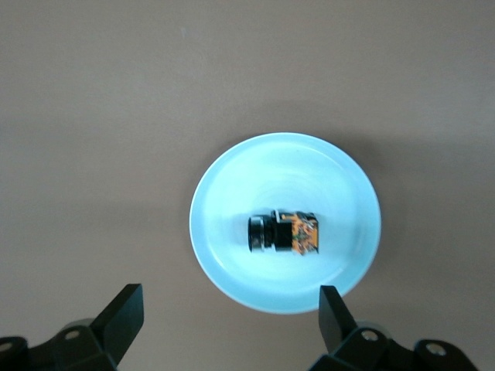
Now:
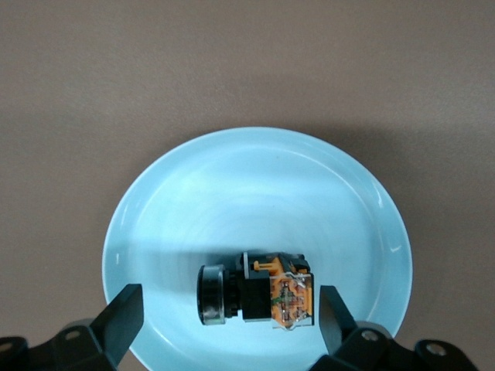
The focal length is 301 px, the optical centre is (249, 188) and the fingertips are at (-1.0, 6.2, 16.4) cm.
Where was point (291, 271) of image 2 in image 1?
[304, 219]
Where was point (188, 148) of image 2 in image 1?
[244, 145]
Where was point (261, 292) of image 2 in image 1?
[286, 231]
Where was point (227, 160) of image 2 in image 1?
[266, 152]
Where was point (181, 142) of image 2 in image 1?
[239, 141]
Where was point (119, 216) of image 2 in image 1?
[201, 187]
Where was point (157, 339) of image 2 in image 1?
[220, 269]
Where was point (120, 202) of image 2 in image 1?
[202, 179]
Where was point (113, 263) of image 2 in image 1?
[195, 217]
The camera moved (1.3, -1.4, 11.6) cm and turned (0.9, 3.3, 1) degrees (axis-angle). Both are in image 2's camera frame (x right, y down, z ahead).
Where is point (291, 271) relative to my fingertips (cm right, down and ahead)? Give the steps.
In image 1: (304, 219)
Lens distortion: small
Corrected for the turn = (304, 219) rotated by (-0.9, -3.3, -1) degrees = (287, 223)
Shift in y = 223 - 271 = -48 px
Pixels from centre = 223 - 188 = 35 px
Depth = (focal length · move down - pixels from centre · move ahead) / shift = (301 · (-1.4) - 35 · 11.6) / (-48) = (-421.4 - 406) / (-48) = -827.4 / (-48) = 17.2 cm
Right of the camera = (x - centre x) · depth / focal length = (291 - 249) · 17.2 / 301 = 2.4 cm
Down from the camera = (y - centre y) · depth / focal length = (271 - 188) · 17.2 / 301 = 4.7 cm
Offset = (right, down, depth) - fingertips = (2.4, 4.7, 17.2) - (-1.0, 6.2, 16.4) = (3.4, -1.5, 0.8) cm
Would the fingertips close on that exact spot? maybe
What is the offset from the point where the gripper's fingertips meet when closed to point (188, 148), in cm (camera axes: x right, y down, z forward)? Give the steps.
In image 1: (244, 145)
Lens distortion: small
Corrected for the turn = (244, 145) rotated by (-0.9, -3.3, -1) degrees = (226, 150)
Shift in x = 226 - 188 = 38 px
Pixels from centre = 226 - 249 = -23 px
Depth = (focal length · move right - pixels from centre · move ahead) / shift = (301 · 1.3 - (-23) · 11.6) / 38 = (391.3 - (-266.8)) / 38 = 658.1 / 38 = 17.3 cm
Right of the camera = (x - centre x) · depth / focal length = (188 - 249) · 17.3 / 301 = -3.5 cm
Down from the camera = (y - centre y) · depth / focal length = (148 - 188) · 17.3 / 301 = -2.3 cm
Offset = (right, down, depth) - fingertips = (-3.5, -2.3, 17.3) - (-1.0, 6.2, 16.4) = (-2.5, -8.5, 0.9) cm
Would the fingertips close on that exact spot? no
